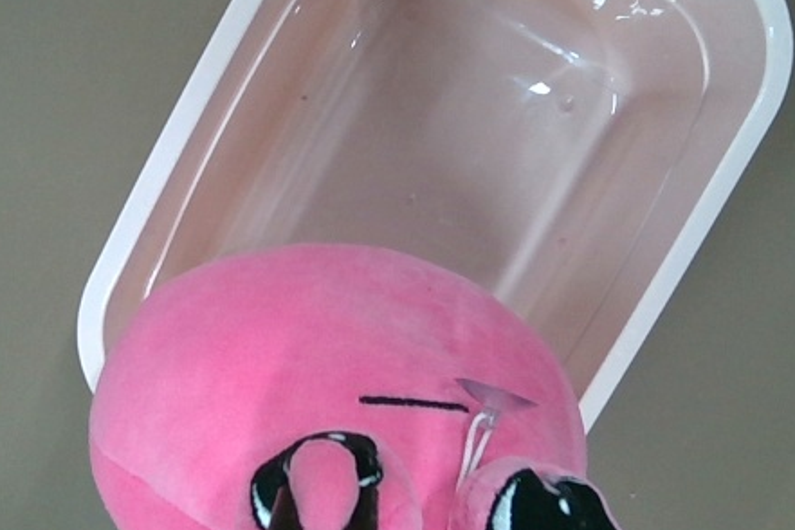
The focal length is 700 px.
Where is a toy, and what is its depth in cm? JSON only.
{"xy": [327, 372], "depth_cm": 20.3}
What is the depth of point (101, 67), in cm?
43.8
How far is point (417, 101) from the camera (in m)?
0.440
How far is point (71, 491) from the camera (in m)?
0.469
